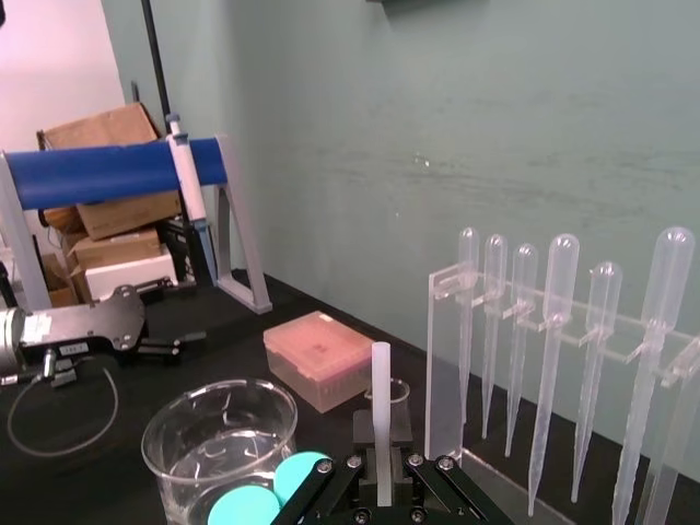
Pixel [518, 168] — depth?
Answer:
~0.680 m.
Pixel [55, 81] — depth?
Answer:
~2.163 m.
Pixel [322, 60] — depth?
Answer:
~0.981 m.
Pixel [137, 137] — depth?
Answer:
~1.657 m.
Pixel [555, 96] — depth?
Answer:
~0.609 m.
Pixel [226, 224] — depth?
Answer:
~0.740 m.
